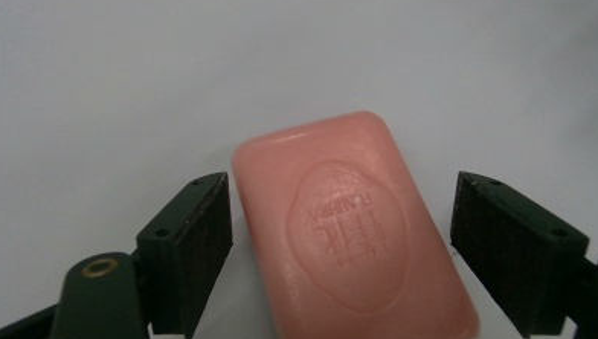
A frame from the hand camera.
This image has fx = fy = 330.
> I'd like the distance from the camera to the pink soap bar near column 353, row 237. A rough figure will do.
Approximately 9 cm.
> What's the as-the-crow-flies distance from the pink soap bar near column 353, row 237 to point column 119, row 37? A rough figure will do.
Approximately 14 cm.
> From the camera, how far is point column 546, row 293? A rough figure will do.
Approximately 6 cm.
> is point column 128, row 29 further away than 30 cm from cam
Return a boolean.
False
